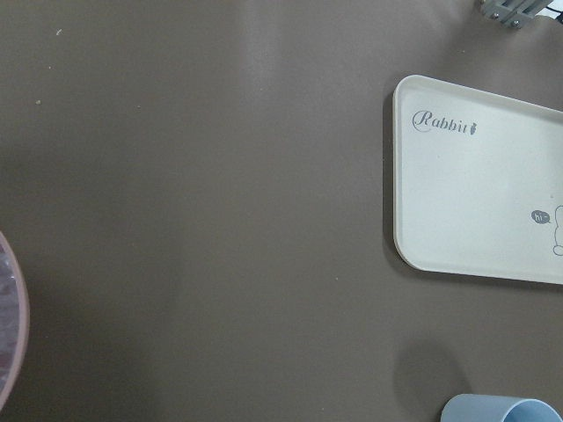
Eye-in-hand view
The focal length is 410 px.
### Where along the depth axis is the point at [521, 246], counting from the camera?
Around 0.465 m.

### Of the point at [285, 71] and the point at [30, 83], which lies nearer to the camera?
The nearer one is the point at [30, 83].

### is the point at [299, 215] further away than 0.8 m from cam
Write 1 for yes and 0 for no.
0

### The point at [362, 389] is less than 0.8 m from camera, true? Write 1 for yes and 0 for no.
1

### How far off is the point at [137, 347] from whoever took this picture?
About 0.331 m.

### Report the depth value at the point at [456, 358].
Around 0.411 m.

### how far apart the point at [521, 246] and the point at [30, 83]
Looks like 0.524 m.

